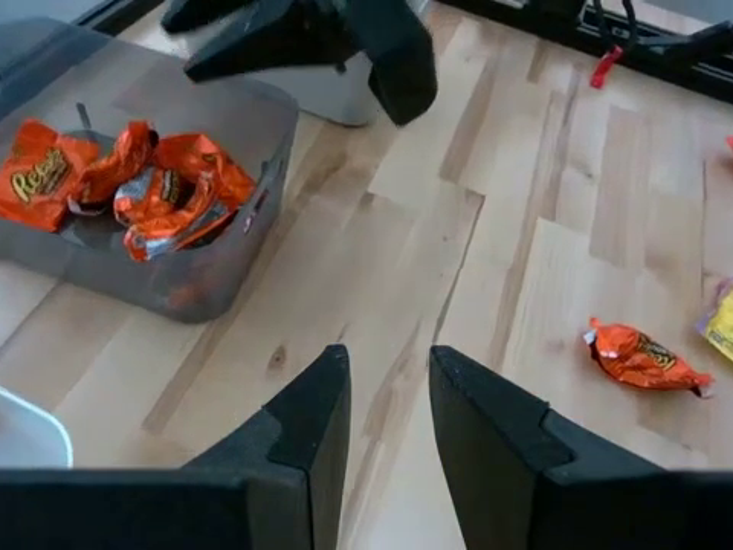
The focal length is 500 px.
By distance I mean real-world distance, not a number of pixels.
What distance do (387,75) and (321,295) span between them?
6.14 inches

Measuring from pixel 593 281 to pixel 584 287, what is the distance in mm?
10

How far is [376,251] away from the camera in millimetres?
349

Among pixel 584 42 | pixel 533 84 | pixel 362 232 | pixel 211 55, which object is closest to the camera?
pixel 211 55

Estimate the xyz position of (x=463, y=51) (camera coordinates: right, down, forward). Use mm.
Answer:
(100, -233, 519)

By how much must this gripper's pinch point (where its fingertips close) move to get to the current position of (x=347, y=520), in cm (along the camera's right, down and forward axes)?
(-1.5, 10.4, 13.8)

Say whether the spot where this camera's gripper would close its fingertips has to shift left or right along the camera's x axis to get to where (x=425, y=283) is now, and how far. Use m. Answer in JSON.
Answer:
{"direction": "right", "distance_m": 0.034}

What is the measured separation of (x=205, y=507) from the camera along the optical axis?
0.04 metres

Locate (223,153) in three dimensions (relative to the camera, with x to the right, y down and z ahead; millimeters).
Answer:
(-93, -79, 317)

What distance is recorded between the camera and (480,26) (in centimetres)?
55.3

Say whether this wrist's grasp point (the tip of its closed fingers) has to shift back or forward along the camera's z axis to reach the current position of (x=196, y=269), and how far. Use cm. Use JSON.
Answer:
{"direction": "forward", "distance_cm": 13.5}

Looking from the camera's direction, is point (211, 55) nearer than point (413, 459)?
Yes

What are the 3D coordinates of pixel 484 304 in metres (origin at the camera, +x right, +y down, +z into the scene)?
(0.080, 0.020, 0.338)

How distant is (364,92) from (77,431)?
304mm

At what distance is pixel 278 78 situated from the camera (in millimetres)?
401

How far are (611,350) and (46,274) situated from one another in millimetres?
350

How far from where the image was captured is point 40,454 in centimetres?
23.5

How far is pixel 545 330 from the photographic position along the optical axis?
1.098ft

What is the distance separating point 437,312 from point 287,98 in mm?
165

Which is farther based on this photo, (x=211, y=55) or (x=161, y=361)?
(x=161, y=361)

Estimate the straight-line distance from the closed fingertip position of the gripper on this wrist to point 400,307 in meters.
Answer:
0.22

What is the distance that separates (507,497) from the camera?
0.07 meters

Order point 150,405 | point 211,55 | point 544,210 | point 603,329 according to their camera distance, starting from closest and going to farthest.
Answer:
1. point 211,55
2. point 150,405
3. point 603,329
4. point 544,210

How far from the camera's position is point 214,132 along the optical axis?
34.1cm

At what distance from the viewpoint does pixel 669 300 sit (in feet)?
1.21

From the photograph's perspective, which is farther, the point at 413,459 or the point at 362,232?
the point at 362,232

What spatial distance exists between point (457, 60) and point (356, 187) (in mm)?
220
